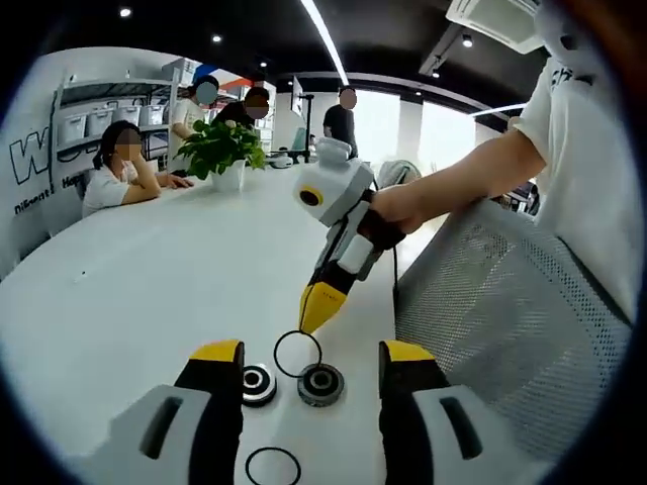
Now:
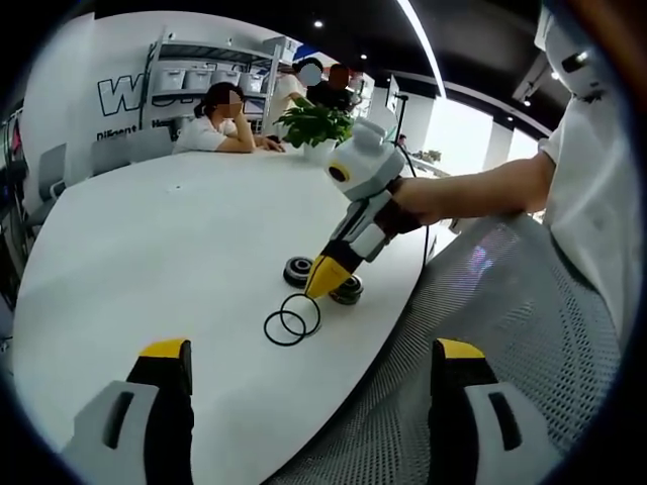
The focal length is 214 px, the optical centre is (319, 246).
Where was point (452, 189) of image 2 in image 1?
moved
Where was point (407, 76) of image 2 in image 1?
[310, 75]
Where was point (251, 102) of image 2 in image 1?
[155, 136]
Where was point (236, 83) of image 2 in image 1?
[136, 119]
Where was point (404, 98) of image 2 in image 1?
[310, 97]
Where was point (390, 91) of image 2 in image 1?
[294, 94]
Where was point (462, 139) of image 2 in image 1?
[372, 125]
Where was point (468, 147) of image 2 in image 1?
[379, 130]
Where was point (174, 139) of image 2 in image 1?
[82, 199]
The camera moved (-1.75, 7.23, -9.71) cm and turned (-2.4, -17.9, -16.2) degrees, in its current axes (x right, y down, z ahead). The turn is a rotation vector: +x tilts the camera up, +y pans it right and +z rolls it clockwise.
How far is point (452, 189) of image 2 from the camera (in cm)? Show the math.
Same point in image 1: it moved, so can't triangulate
Depth by eye ≈ 21.3 cm
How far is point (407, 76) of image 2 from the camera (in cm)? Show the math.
Same point in image 1: (310, 75)
Lens distortion: too large to triangulate
Depth by eye ≈ 368.4 cm
